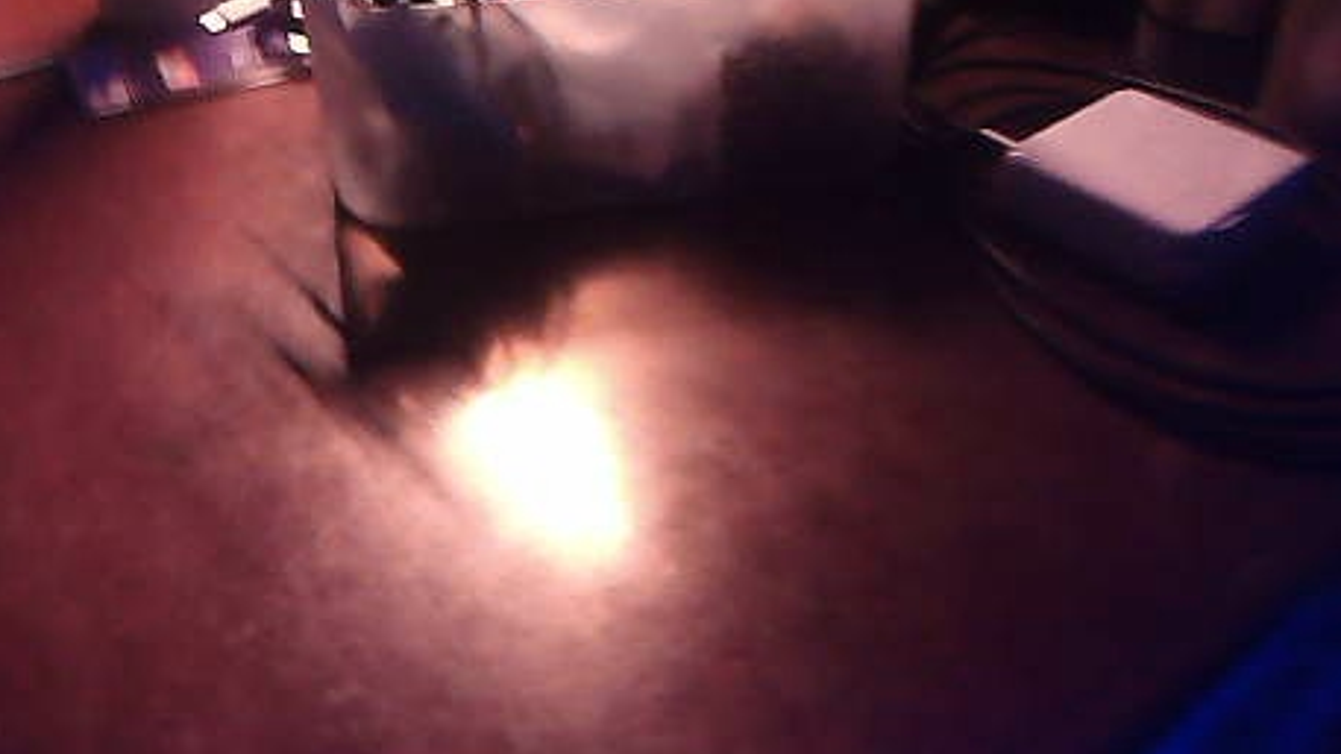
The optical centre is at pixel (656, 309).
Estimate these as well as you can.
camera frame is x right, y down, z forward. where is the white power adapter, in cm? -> (17.0, -4.1, 45.4)
